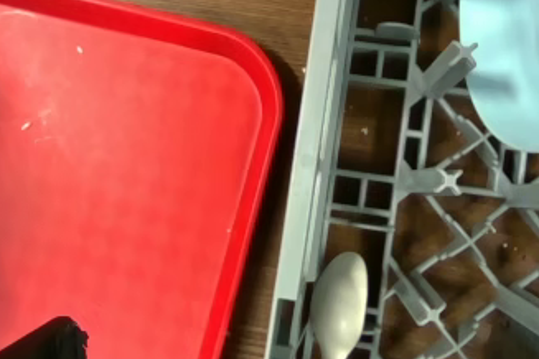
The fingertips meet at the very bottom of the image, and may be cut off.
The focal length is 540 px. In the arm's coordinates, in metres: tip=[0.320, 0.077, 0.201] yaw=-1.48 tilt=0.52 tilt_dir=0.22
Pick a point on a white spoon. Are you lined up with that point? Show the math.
White spoon: pixel (342, 289)
Going straight down, the gripper lands at: (305, 263)
Gap right in the picture ≈ 0.016 m
Gap up in the picture ≈ -0.022 m
Picture right, in the arm's axes = (cos(yaw), sin(yaw)) = (cos(-1.48), sin(-1.48)) = (0.091, -0.996)
Picture up, in the arm's axes = (-sin(yaw), cos(yaw)) = (0.996, 0.091)
Move = gap right · picture right + gap up · picture up = 0.016 · (0.091, -0.996) + (-0.022) · (0.996, 0.091) = (-0.020, -0.018) m
New position = tip + move = (0.320, 0.077) + (-0.020, -0.018) = (0.300, 0.059) m
Length of the move = √((-0.020)² + (-0.018)²) = 0.027 m
Lined up (within 0.02 m)? 0.027 ≥ 0.02, so no
